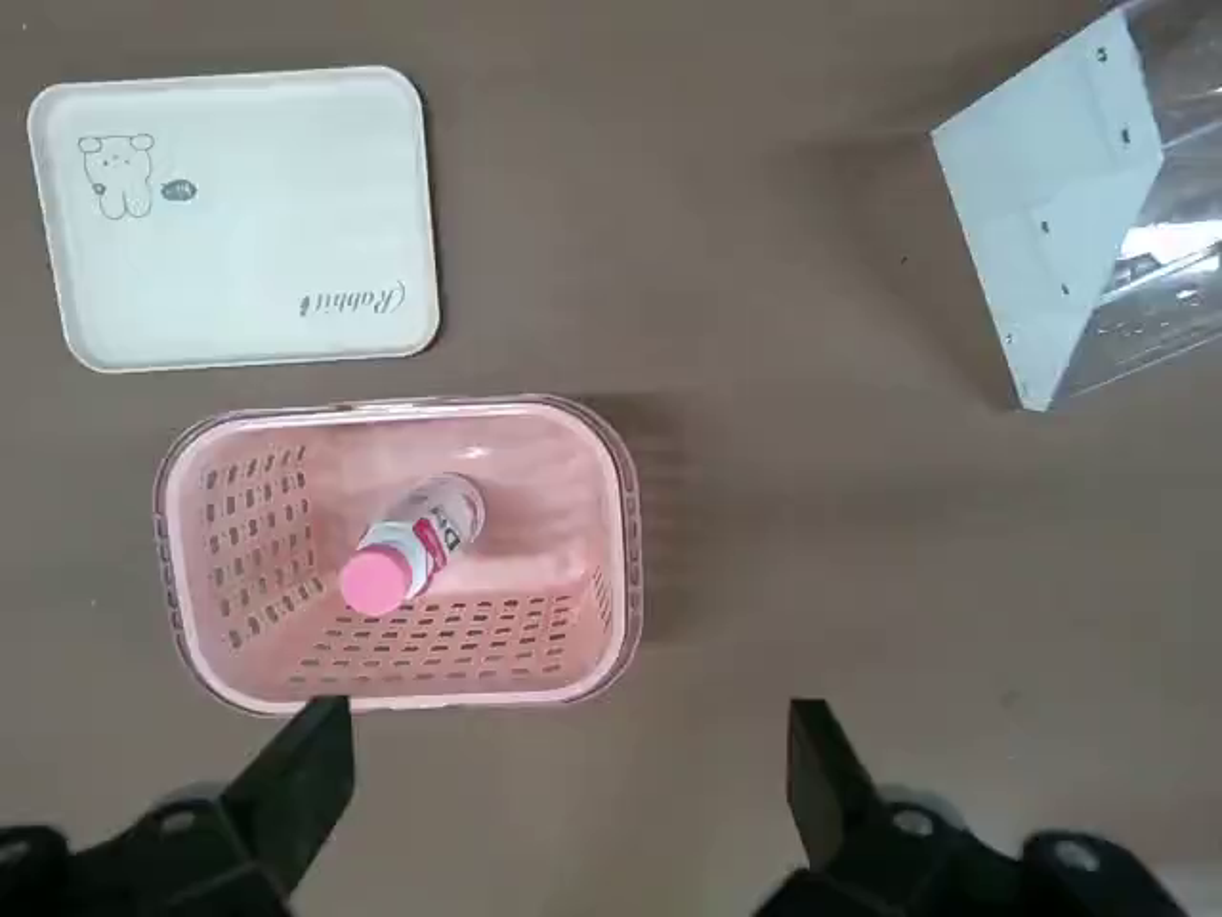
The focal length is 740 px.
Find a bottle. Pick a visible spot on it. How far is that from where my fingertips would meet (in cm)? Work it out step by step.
Where the fingertips would meet: at (575, 709), depth ≈ 15.6 cm
Bottle: at (434, 520), depth ≈ 49.6 cm
Forward = object depth - fingertip depth = 49.6 - 15.6 = 34.0 cm
Right of the fingertips ≈ -11.2 cm
Down from the fingertips ≈ -1.6 cm
Straight-line distance = √(forward² + right² + down²) = √(34.0² + (-11.2)² + (-1.6)²) = 35.8 cm
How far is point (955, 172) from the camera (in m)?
0.570
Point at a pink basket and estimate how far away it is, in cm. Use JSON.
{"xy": [270, 495], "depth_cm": 55.6}
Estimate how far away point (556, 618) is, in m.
0.578
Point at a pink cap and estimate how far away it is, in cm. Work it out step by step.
Location: (375, 577)
Opposite edges: (359, 610), (390, 549)
Apparent size = √((390 - 359)² + (610 - 549)²) = 68 px
Actual size ≈ 4.0 cm
Distance = focal length × actual size / apparent size = 740 × 4.0 / 68 = 43.5 cm
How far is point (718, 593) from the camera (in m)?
0.642
